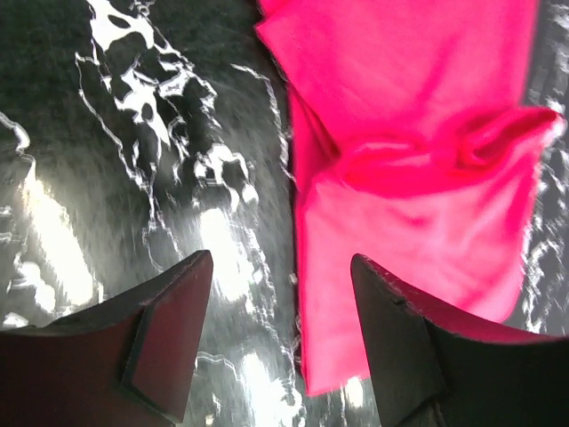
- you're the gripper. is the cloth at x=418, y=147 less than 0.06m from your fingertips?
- Nope.
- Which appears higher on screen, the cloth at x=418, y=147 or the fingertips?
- The cloth at x=418, y=147.
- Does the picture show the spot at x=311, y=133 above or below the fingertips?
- Above.
